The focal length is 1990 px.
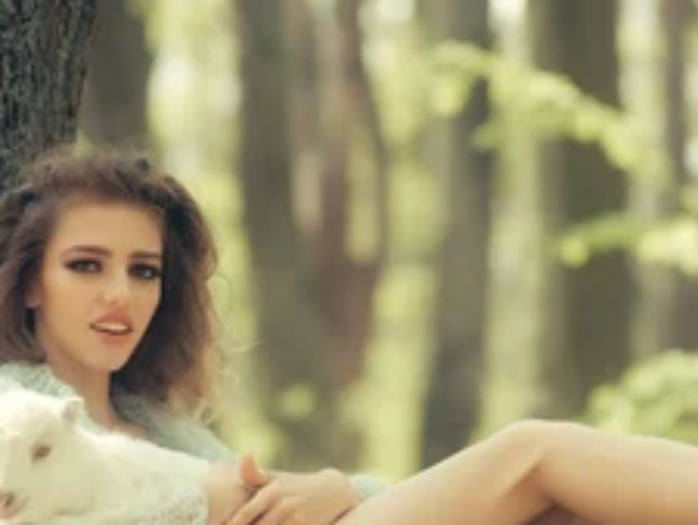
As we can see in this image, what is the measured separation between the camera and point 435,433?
13487 millimetres

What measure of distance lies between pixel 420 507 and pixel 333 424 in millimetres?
8511

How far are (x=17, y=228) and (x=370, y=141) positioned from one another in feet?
43.6

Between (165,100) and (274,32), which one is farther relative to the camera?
(165,100)

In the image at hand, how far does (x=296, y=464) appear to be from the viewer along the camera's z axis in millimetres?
12318

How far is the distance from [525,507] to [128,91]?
598cm

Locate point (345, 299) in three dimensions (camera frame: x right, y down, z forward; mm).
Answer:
(-25, 320, 17138)

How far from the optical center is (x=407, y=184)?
25.7 meters

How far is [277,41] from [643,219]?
500 cm

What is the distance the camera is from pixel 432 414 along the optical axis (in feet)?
44.6

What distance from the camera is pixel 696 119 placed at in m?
24.6

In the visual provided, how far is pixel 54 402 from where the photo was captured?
13.5 feet

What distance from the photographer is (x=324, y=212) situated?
1785 centimetres

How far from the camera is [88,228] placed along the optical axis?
4.84 meters

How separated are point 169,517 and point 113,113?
19.4 feet

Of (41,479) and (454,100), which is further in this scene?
(454,100)

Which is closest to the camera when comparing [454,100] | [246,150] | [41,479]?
[41,479]

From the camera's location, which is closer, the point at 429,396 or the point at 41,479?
the point at 41,479

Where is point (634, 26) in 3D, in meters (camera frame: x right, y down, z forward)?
(3.48, -2.88, 24.28)

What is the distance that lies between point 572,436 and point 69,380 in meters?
1.33

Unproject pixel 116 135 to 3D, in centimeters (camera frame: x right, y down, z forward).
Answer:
(-116, -64, 1007)

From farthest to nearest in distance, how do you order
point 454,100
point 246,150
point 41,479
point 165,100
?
point 165,100, point 246,150, point 454,100, point 41,479

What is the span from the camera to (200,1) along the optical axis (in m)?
20.7
